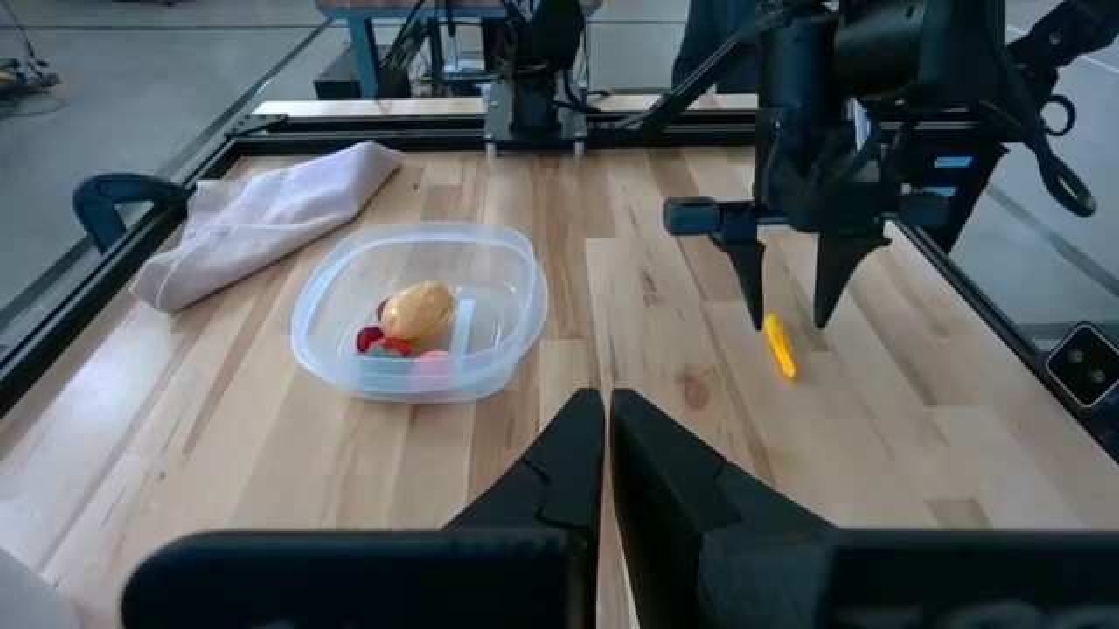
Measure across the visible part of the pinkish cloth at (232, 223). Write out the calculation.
Physical size ~ 25.7 cm
Edges: (138, 273), (380, 147)
Size in the image = sqrt((380 - 138)**2 + (273 - 147)**2) = 273 px
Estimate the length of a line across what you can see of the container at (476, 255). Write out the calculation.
Physical size ~ 19.1 cm
Edges: (294, 312), (546, 312)
Size in the image = 546 - 294 = 252 px
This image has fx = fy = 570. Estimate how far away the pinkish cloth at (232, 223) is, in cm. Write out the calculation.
Distance = focal length * physical size / size in the image = 570 * 25.7 / 273 = 53.7 cm
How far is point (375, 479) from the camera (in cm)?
34.4
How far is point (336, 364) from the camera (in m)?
0.38
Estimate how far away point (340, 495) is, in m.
0.34
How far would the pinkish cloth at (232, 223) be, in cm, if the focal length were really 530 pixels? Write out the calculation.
Distance = focal length * physical size / size in the image = 530 * 25.7 / 273 = 49.9 cm
